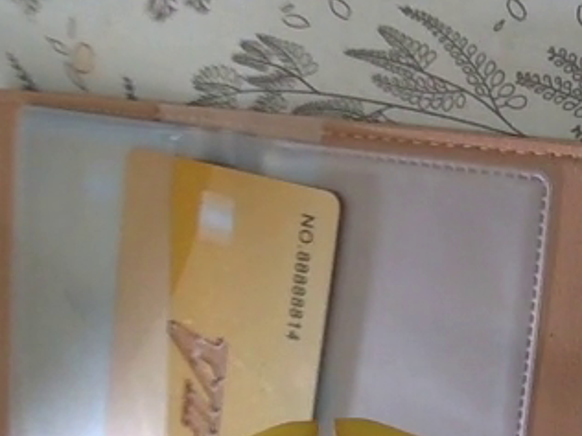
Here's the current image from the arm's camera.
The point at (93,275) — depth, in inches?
roughly 6.9 inches

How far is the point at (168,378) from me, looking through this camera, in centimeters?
roughly 16.2 centimeters

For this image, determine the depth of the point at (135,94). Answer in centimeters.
roughly 16.9 centimeters

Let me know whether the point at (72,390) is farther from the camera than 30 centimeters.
nope

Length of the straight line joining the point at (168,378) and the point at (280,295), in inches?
roughly 1.5 inches

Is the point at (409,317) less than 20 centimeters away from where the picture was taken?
yep

